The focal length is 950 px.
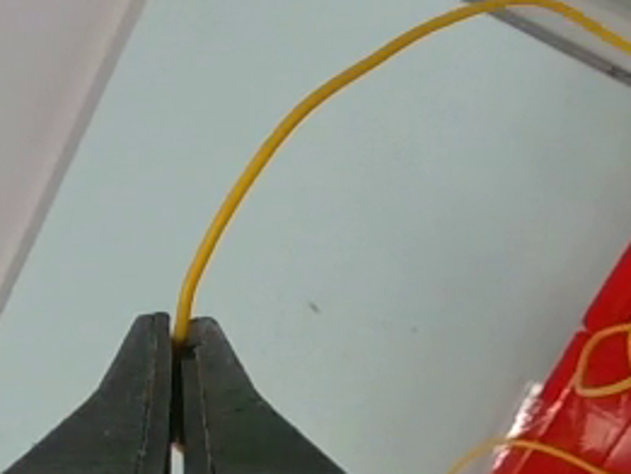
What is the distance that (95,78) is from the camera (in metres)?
0.648

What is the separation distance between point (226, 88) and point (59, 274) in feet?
0.623

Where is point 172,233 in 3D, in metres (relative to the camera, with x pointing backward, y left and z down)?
(-0.586, 0.090, -0.002)

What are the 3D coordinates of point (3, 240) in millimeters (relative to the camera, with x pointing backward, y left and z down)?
(-677, 230, 3)

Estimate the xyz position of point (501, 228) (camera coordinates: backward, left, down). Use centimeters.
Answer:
(-45.3, -8.5, -0.4)

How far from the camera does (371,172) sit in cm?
50.1

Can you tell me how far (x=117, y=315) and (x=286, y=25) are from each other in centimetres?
21.5

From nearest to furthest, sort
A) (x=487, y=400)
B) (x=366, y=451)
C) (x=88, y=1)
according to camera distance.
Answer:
(x=487, y=400) → (x=366, y=451) → (x=88, y=1)

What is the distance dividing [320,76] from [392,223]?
0.099 meters

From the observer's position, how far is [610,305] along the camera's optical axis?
0.335 m

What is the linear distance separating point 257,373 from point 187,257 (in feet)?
0.297

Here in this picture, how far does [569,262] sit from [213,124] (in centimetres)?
23.8

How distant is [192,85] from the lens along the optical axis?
59.1cm

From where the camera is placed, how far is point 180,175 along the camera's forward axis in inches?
23.13

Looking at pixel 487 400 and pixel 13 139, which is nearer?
pixel 487 400

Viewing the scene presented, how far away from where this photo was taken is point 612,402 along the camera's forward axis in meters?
0.341

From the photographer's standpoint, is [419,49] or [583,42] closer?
[583,42]

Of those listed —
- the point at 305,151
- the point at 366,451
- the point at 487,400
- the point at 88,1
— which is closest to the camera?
the point at 487,400

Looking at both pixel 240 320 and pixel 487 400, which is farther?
pixel 240 320

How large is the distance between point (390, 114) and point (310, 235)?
0.255ft

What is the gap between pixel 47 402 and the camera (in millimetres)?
644

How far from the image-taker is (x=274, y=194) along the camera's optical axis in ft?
1.769

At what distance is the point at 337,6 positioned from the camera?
527mm
